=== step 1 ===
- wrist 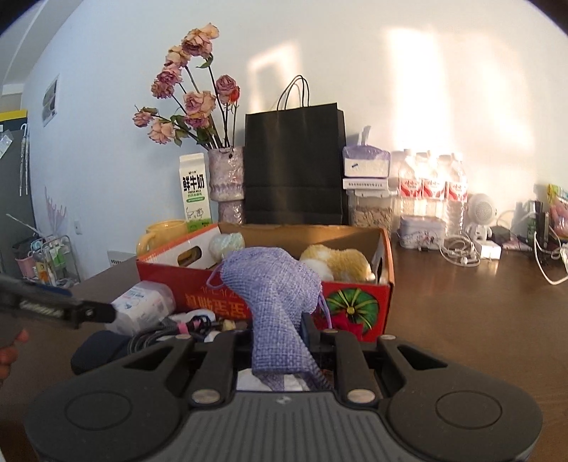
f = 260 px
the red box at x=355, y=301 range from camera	24 cm
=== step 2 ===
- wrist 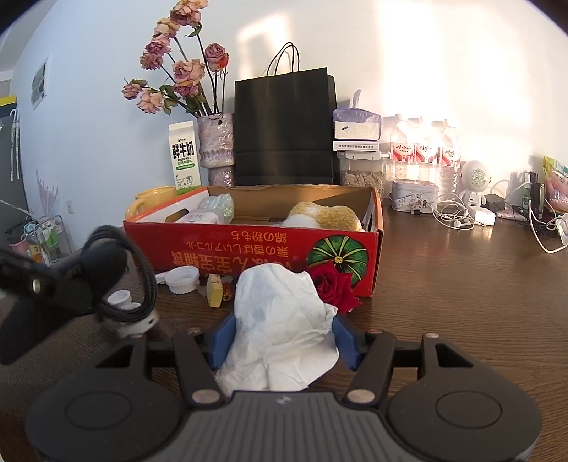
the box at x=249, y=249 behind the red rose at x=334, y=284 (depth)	5 cm
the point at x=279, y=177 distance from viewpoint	62 cm
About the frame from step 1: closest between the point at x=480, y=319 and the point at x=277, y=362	the point at x=277, y=362
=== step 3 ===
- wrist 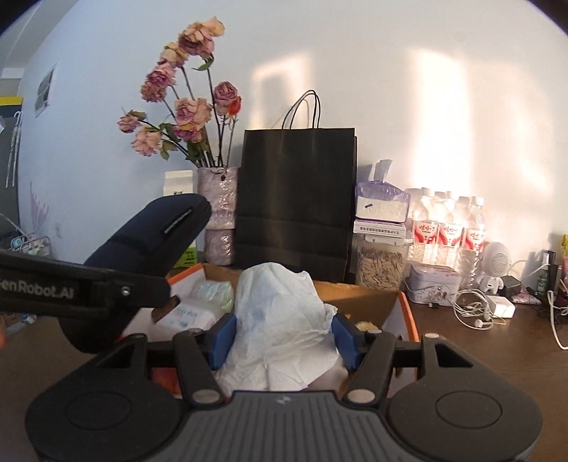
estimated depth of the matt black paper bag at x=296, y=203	54 cm
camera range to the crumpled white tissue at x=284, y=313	14 cm
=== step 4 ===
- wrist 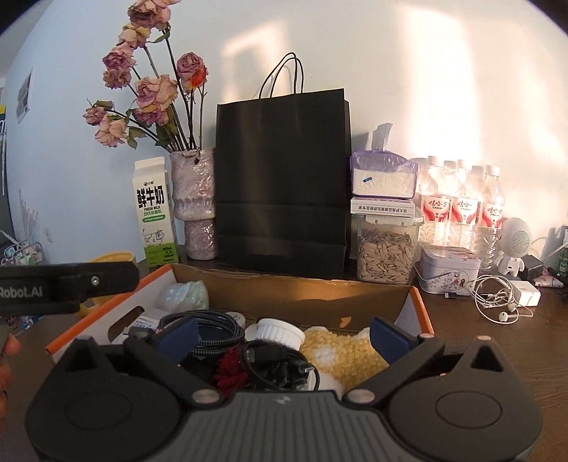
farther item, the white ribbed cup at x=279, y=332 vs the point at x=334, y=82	the point at x=334, y=82
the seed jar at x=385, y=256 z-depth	41 cm
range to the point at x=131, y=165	69 cm
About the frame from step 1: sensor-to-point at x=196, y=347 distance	9 cm
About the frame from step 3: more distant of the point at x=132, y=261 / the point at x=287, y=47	the point at x=287, y=47
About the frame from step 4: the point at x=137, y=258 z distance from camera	80 cm
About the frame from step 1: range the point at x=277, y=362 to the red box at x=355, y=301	17 cm
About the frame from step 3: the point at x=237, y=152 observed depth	64 cm
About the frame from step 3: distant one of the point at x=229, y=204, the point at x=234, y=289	the point at x=229, y=204
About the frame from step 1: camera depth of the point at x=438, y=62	46 cm
